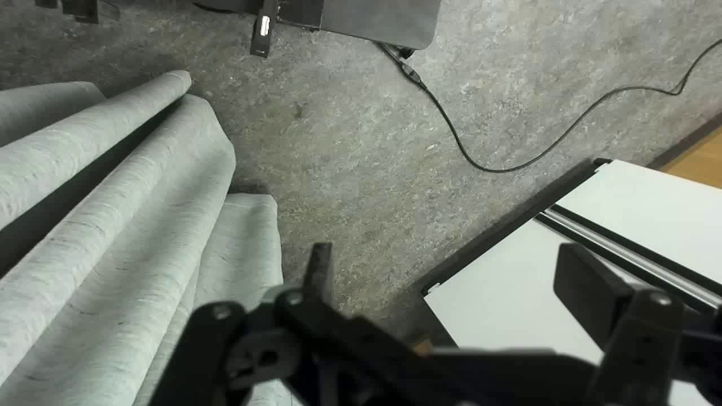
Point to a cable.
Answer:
(479, 166)

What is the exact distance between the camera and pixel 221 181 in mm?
786

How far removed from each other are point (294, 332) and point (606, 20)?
1.385 meters

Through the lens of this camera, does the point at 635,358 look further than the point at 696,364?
No

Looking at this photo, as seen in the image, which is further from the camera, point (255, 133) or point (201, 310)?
point (255, 133)

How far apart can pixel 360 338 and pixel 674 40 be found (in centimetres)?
158.3

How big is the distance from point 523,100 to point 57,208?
3.746ft

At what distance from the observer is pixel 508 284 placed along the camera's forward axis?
119.8 centimetres

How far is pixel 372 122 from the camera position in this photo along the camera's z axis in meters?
1.133

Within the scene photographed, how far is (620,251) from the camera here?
3.656 feet

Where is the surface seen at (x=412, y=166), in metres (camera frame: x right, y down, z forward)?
(0.143, -0.111, 1.203)

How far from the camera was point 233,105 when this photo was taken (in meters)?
1.043

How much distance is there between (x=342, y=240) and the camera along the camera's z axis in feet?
4.092

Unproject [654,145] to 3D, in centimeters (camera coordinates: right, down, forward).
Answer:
(97.2, -19.5, 138.3)

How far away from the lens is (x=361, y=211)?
4.016ft

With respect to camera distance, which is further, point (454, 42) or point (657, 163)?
point (657, 163)

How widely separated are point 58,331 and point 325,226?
87.3cm

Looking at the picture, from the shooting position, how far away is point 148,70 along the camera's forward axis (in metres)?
0.975
